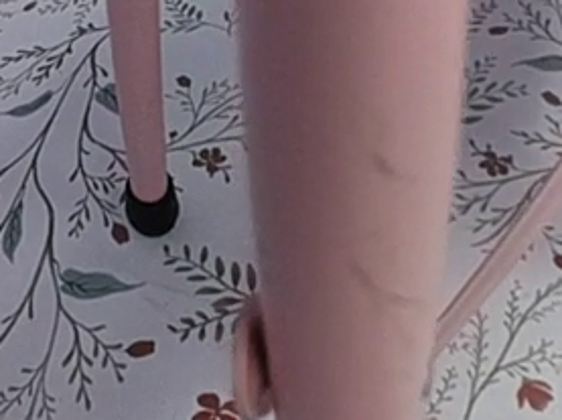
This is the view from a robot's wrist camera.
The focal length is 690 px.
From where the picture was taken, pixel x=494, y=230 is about 0.243 meters away.
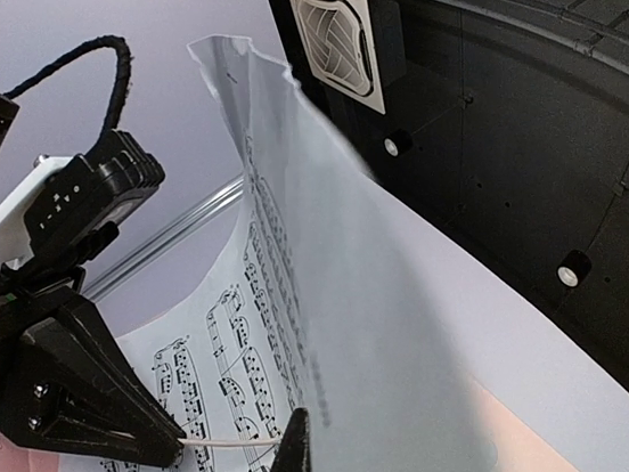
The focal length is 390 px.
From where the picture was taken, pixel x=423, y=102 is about 3.004 meters away.
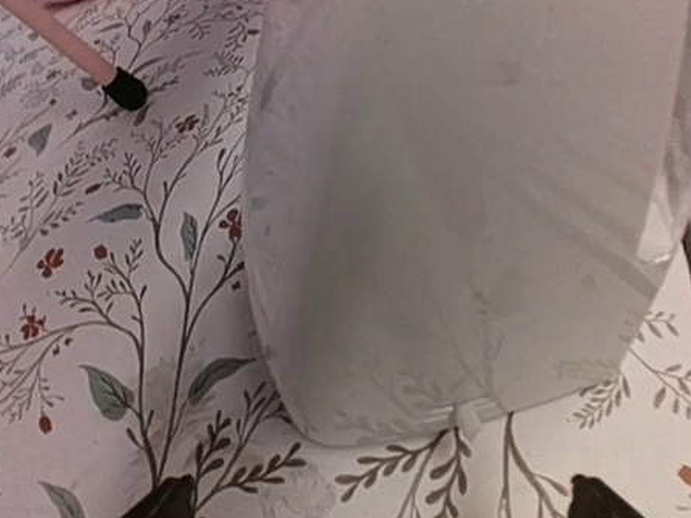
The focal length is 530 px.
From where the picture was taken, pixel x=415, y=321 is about 0.109 meters away.
